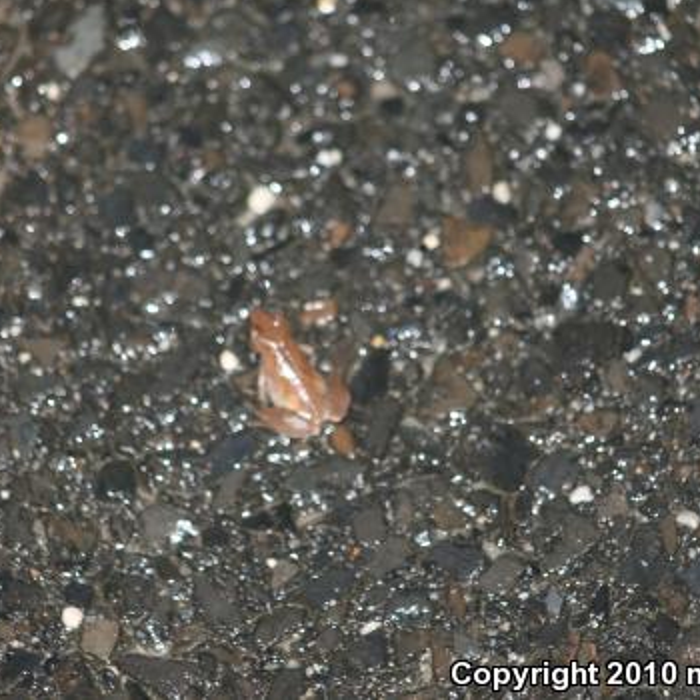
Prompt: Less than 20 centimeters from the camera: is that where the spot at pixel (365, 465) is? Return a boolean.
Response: false

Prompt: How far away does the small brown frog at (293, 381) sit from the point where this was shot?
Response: 42.4 centimeters

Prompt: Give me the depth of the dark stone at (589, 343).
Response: 43.1 centimeters

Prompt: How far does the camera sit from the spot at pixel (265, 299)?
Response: 42.2 centimeters

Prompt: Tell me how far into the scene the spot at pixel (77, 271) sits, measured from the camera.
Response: 42.3 centimeters

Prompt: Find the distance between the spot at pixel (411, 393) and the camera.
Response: 42.8 centimeters

